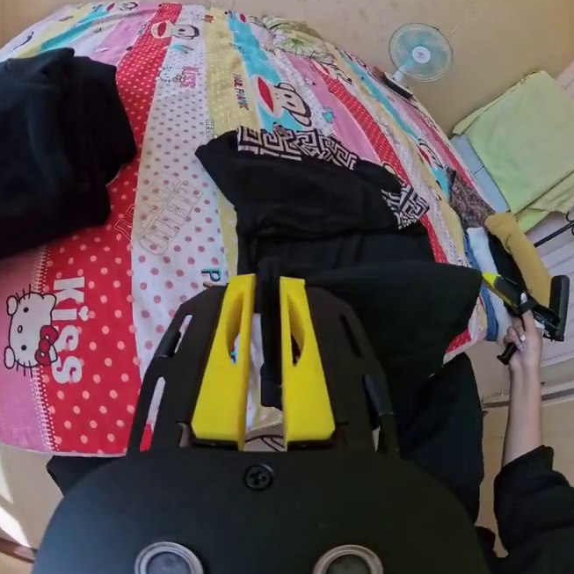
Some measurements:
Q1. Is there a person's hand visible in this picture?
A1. Yes, on the right side.

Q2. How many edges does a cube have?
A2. Twelve edges

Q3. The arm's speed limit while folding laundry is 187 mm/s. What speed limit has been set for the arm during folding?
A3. 187 mm/s

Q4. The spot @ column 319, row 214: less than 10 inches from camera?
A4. Nope

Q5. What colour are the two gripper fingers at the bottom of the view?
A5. The gripper fingers are yellow.

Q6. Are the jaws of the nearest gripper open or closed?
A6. The jaws are slightly open, with dark fabric between them.

